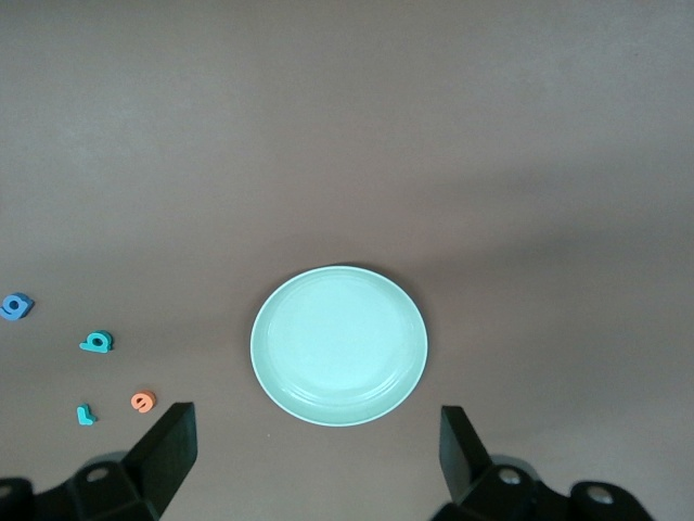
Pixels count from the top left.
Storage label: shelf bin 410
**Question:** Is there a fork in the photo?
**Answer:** No, there isn't

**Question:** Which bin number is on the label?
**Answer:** The label gives bin number 410.

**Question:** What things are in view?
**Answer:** A plate, four small colourful letter-like pieces, and black gripper fingers

**Question:** Estimate how far from the lens pixel <505, 127> is. A rough figure will do.
**Answer:** Approx. 17 inches.

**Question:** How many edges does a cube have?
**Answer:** Twelve edges

**Question:** Which one is closer to the lens, the green plate located at <339, 345> or pixel <595, 487>, in this image?
**Answer:** Pixel <595, 487>.

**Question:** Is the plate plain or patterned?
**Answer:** The plate is plain, with no printed pattern.

